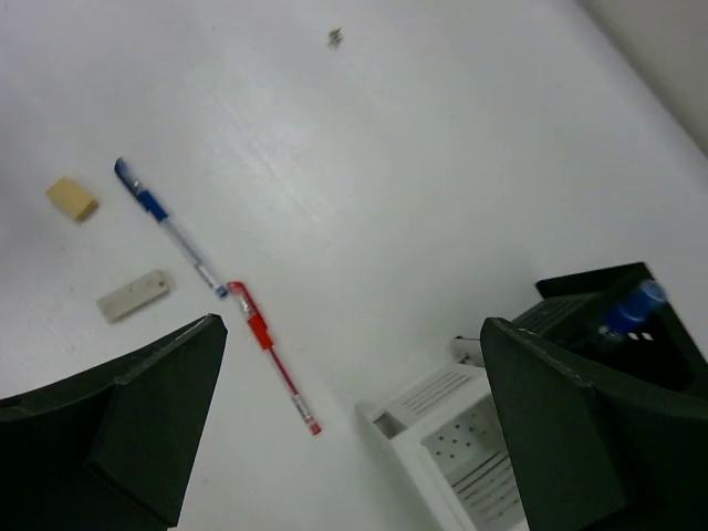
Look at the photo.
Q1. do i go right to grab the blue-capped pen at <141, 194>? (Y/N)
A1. N

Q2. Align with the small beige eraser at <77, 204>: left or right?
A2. left

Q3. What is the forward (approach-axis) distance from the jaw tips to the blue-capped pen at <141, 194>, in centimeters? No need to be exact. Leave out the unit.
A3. 21

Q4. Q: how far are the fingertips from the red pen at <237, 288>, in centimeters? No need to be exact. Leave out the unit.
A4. 25

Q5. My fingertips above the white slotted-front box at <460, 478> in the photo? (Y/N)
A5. Y

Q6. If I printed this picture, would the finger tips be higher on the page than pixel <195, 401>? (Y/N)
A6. Y

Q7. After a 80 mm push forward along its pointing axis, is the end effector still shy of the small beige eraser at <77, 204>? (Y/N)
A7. Y

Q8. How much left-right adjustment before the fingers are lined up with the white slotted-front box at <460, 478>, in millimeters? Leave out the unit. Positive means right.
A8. +90

